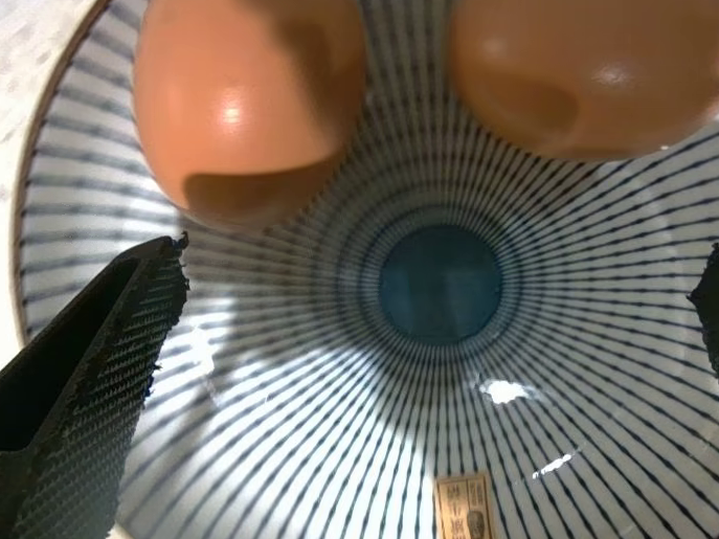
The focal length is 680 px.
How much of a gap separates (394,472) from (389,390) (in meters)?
0.022

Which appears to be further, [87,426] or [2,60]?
[2,60]

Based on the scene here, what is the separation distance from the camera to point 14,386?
8.3 centimetres

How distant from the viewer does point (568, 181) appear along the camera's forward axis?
164mm

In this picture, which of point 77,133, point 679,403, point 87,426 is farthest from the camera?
point 679,403

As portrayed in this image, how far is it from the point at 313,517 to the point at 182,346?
0.055 m

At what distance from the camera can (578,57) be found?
0.122 metres

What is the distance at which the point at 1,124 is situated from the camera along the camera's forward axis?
6.47 inches

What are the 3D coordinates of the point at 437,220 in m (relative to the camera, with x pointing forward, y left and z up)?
(0.168, -0.019, 0.012)

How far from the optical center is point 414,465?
17.6 cm

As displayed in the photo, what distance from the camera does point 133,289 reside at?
99 millimetres

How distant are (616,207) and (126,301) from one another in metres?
0.118

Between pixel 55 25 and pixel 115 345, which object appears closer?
pixel 115 345

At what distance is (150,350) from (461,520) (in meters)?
0.104

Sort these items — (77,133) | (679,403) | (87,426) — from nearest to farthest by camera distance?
(87,426)
(77,133)
(679,403)

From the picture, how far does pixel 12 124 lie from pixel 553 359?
145 millimetres

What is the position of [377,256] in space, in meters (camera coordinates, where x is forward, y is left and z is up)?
(0.169, -0.004, 0.003)

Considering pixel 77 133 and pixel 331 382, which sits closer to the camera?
pixel 77 133

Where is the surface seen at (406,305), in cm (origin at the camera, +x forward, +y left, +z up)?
(17.1, -1.2, -0.9)

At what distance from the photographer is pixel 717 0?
12.1 centimetres

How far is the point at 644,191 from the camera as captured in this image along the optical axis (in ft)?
0.529

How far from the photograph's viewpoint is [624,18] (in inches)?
4.71

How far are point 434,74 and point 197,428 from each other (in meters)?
0.104
